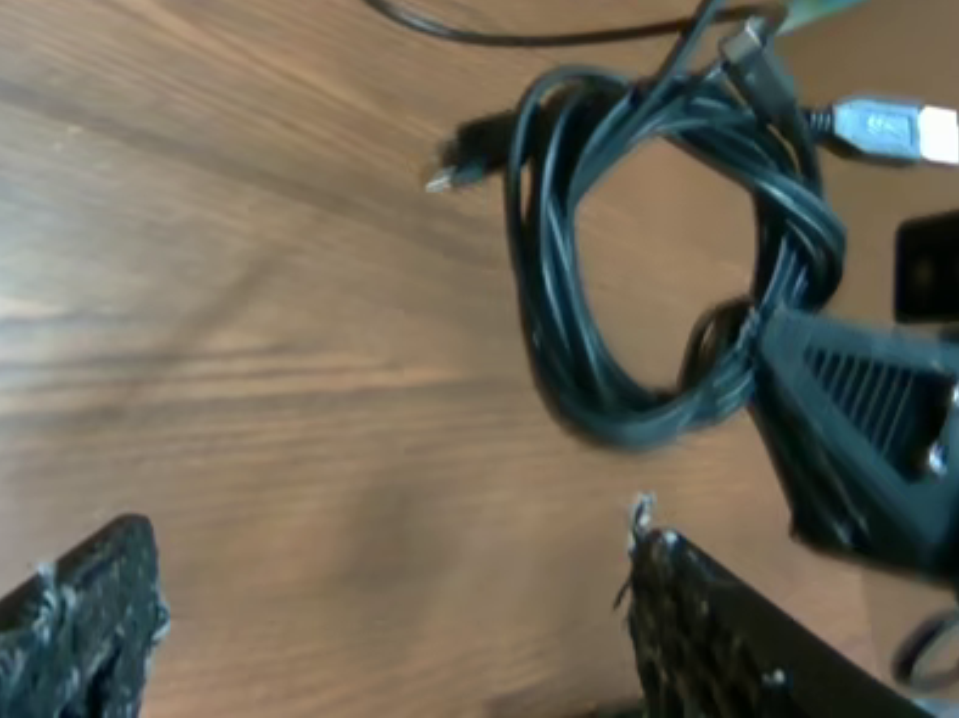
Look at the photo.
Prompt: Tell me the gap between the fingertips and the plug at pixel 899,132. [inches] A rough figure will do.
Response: Around 8in.

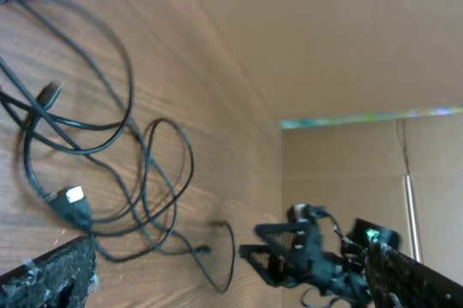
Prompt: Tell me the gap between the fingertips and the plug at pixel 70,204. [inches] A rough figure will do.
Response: Around 9in.

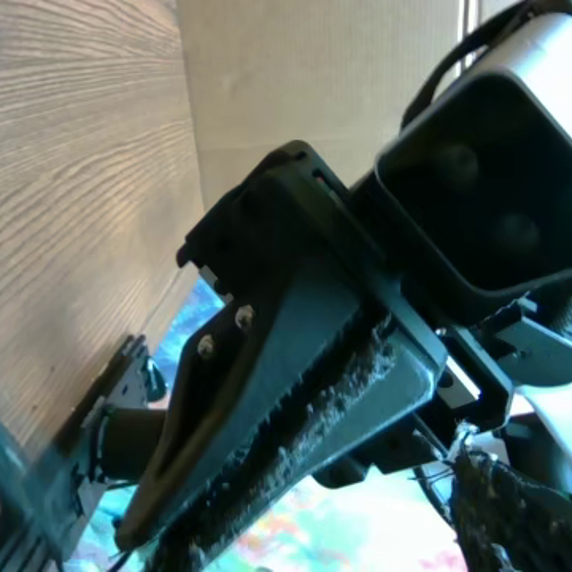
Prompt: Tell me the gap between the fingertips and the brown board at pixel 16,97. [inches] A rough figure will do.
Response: Around 15in.

